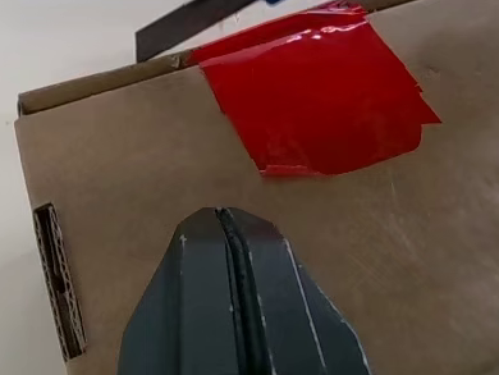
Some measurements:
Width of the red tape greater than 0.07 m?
No.
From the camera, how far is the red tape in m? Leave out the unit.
0.129
